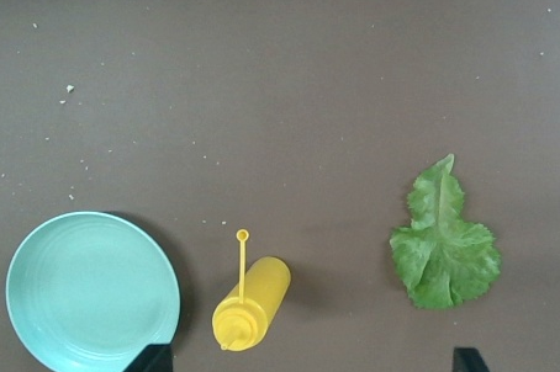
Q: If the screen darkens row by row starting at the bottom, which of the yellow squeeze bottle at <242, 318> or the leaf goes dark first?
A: The yellow squeeze bottle.
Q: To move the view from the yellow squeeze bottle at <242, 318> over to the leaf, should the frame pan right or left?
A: Right.
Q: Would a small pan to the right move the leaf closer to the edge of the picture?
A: No.
